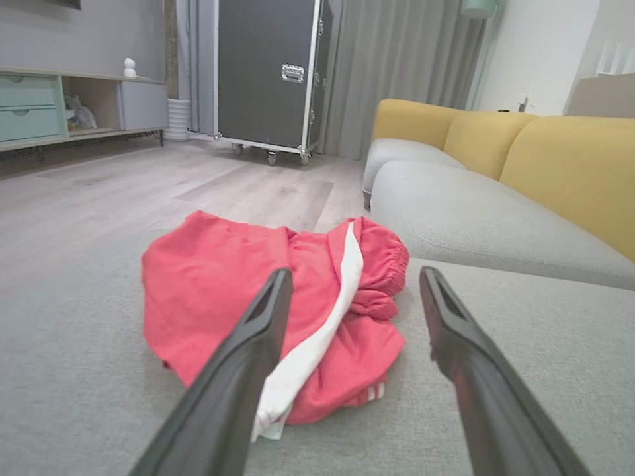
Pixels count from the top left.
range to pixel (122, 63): 265.0 centimeters
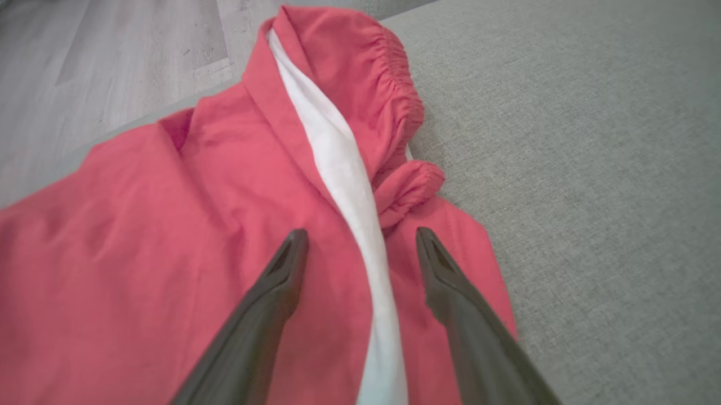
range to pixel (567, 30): 20.1 centimeters
